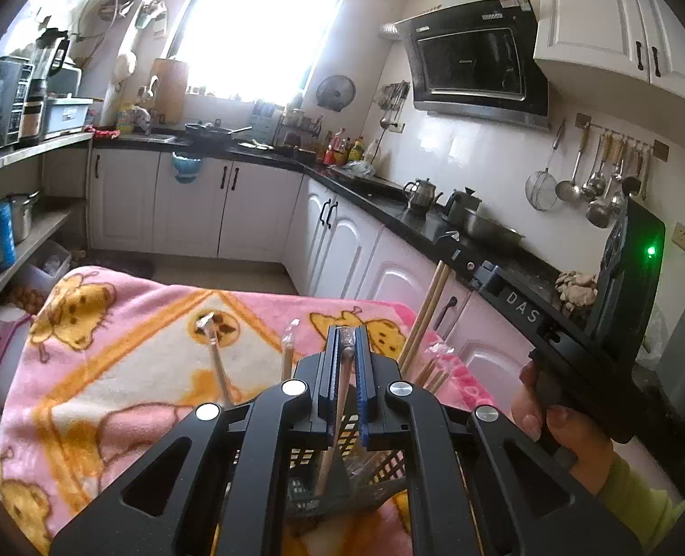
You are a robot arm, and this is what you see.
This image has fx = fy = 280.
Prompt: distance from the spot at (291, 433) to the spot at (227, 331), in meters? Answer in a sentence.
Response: A string stretched from the spot at (291, 433) to the spot at (227, 331) would measure 0.394 m.

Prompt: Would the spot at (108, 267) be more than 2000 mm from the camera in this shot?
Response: No

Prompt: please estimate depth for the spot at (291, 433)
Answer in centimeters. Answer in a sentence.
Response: The range from the camera to the spot at (291, 433) is 6.7 cm.

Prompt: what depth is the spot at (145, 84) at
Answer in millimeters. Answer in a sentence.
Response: From the lens, the spot at (145, 84) is about 1104 mm away.

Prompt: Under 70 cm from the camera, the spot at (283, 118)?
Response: No

